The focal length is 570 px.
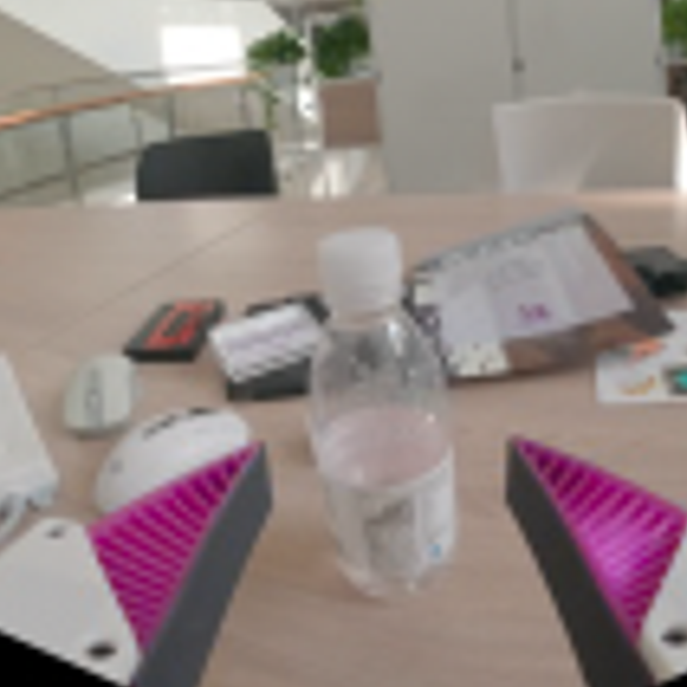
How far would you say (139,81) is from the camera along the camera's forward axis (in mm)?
3404

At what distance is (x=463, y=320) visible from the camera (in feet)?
1.600

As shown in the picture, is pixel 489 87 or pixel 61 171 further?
pixel 61 171

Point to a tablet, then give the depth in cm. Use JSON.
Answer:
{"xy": [521, 301], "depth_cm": 48.4}

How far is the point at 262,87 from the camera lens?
303.9cm

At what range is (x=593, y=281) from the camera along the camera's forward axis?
46.6cm

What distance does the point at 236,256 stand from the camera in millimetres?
796

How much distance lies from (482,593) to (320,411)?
0.420 feet

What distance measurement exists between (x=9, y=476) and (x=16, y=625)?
30.6 cm

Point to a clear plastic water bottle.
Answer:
(379,437)

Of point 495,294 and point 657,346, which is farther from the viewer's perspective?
point 495,294

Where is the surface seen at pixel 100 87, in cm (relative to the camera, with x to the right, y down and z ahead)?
(-170.0, -164.2, 330.8)

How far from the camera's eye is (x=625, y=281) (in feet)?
1.476

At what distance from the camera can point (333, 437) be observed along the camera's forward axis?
21.3 cm

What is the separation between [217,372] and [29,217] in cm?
117.3

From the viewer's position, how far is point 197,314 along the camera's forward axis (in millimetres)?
575

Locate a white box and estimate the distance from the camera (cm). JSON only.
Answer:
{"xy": [3, 437], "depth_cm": 35.9}

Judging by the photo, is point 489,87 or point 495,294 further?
point 489,87

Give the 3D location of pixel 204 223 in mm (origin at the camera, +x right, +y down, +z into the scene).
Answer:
(-254, -208, 986)

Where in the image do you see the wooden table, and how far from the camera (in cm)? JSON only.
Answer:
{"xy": [55, 301], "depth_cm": 69.9}

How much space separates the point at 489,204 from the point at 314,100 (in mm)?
2597
